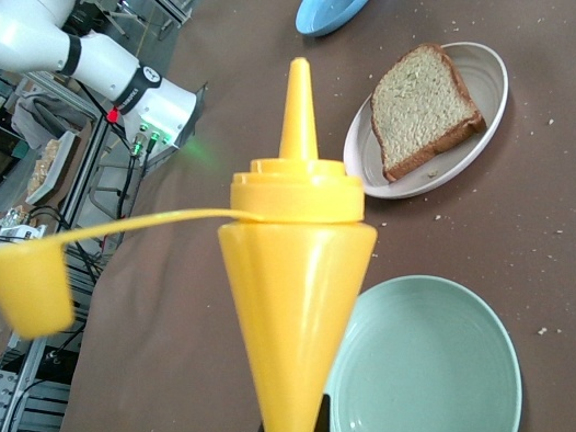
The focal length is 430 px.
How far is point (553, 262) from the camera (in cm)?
33.1
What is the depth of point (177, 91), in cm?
96.8
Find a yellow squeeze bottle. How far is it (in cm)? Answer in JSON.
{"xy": [297, 262], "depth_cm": 10.3}
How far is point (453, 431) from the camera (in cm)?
32.1
